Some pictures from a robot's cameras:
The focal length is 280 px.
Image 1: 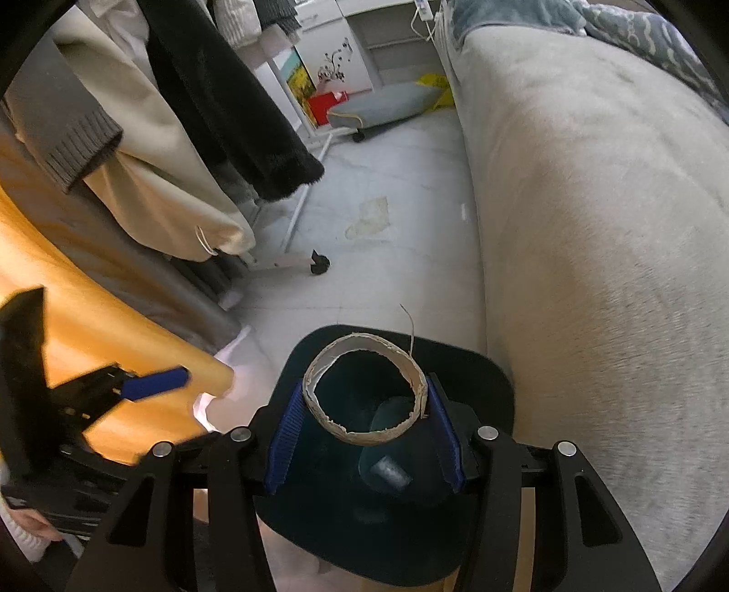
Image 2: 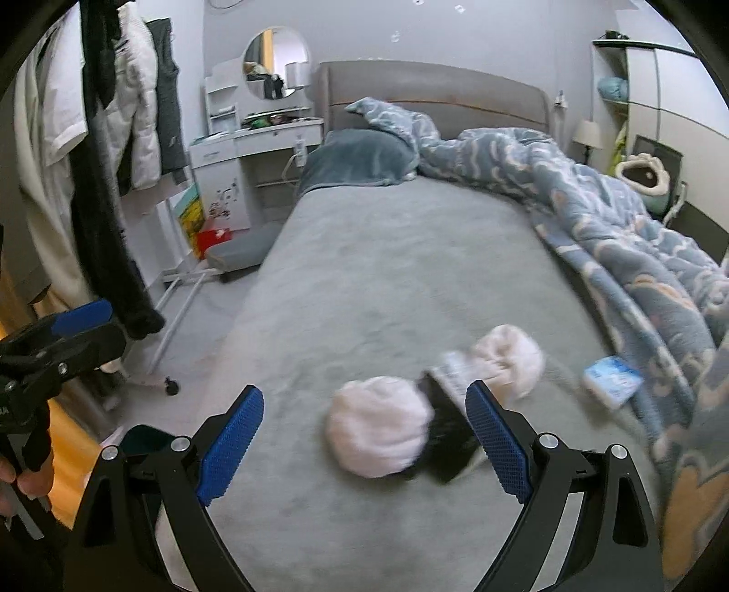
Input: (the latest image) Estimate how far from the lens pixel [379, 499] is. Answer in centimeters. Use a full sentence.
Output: The distance from the camera to pixel [379, 499] is 15.8cm.
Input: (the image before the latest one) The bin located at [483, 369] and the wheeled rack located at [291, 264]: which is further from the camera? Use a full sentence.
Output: Measured from the camera, the farther of the bin located at [483, 369] and the wheeled rack located at [291, 264] is the wheeled rack.
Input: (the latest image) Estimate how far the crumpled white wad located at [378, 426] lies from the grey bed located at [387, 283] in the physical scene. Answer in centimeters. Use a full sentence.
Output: Measured point to point, the grey bed located at [387, 283] and the crumpled white wad located at [378, 426] are 23.8cm apart.
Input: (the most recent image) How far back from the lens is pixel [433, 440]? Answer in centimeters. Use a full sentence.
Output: Relative to the camera, pixel [433, 440] sits at a depth of 16.3cm.
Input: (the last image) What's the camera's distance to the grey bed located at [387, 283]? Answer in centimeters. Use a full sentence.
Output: The grey bed located at [387, 283] is at a depth of 36.8cm.
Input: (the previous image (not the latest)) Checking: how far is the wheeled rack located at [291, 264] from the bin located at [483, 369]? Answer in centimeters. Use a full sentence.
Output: From the wheeled rack located at [291, 264] to the bin located at [483, 369] it is 56.3cm.
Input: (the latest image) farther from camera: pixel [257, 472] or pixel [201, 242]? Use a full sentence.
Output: Of pixel [257, 472] and pixel [201, 242], the camera is farther from pixel [201, 242].
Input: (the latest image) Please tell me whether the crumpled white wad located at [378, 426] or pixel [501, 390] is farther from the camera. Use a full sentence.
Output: Of the crumpled white wad located at [378, 426] and pixel [501, 390], the camera is farther from pixel [501, 390].
